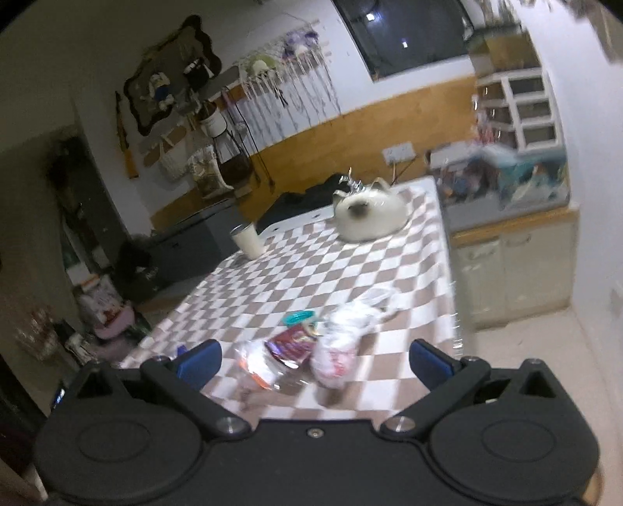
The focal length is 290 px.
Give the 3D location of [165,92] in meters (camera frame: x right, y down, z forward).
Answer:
(-1.065, -1.240, 1.538)

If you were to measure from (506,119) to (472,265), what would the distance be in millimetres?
572

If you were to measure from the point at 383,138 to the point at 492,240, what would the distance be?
31.62 inches

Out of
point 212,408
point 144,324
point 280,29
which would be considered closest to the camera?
point 212,408

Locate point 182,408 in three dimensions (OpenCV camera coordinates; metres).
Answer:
(-0.034, 0.035, 0.062)

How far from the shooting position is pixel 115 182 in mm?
1918

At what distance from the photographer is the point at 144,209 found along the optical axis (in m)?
2.161

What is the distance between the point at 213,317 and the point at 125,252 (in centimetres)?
187.2

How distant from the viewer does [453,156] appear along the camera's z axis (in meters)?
1.084

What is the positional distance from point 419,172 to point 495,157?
58.6 cm

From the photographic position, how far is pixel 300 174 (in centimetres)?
164.0

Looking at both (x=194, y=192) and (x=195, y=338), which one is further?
(x=194, y=192)

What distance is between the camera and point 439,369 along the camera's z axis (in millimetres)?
99

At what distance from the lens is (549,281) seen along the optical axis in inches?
36.71

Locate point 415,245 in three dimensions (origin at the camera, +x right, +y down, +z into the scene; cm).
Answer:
(18.0, -4.7, 51.9)

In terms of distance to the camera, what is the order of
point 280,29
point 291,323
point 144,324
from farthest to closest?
point 144,324
point 280,29
point 291,323

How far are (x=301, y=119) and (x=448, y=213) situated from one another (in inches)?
37.82

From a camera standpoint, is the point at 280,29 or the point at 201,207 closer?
the point at 280,29

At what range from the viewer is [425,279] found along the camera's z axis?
408 millimetres

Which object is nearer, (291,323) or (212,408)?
(212,408)

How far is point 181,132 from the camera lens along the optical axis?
1.691m

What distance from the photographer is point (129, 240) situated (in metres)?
1.980

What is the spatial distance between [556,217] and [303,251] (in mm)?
939
